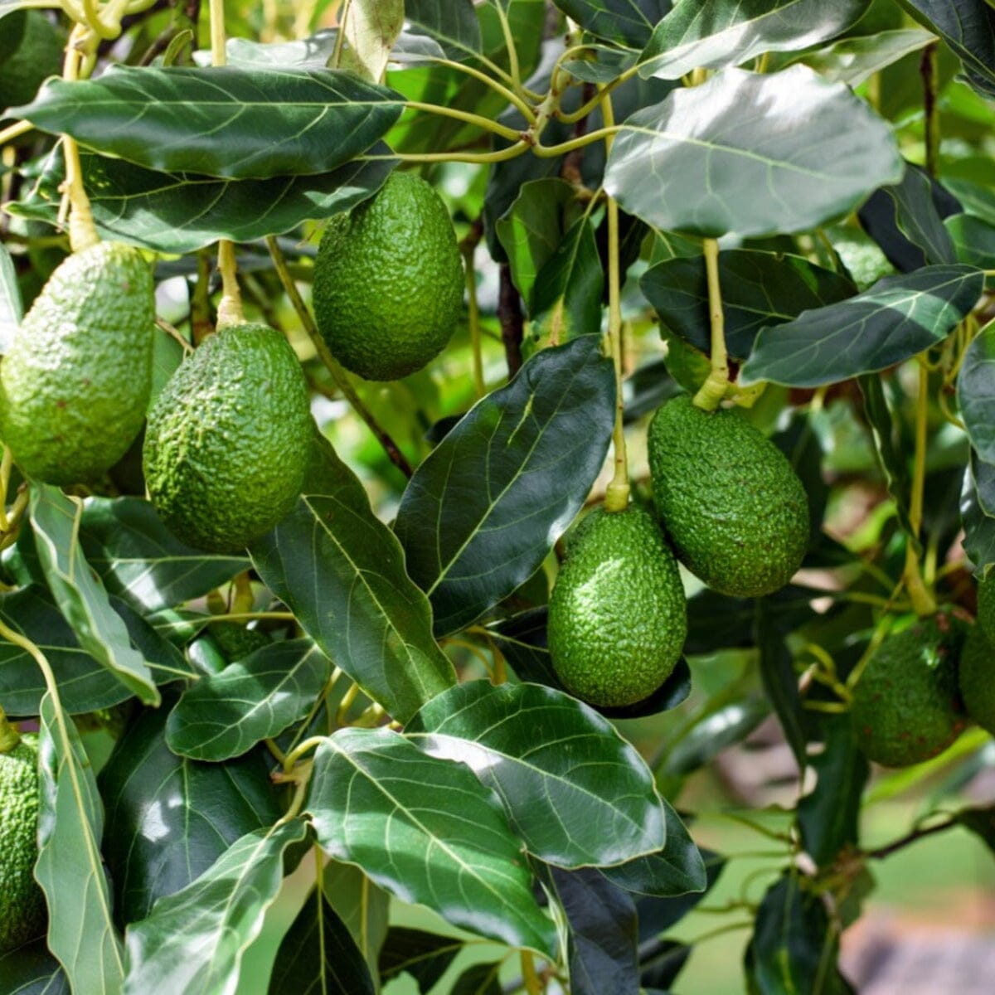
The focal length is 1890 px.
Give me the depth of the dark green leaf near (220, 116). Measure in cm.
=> Approx. 78.8 centimeters.
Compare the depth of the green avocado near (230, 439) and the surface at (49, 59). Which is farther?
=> The surface at (49, 59).
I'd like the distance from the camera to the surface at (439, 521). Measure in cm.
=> Approx. 91.0 centimeters.
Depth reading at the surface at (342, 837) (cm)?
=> Approx. 78.3 centimeters.
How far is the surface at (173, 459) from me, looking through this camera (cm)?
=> Approx. 78.6 centimeters.
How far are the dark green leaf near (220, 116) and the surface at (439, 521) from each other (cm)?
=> Approx. 22.7 centimeters.
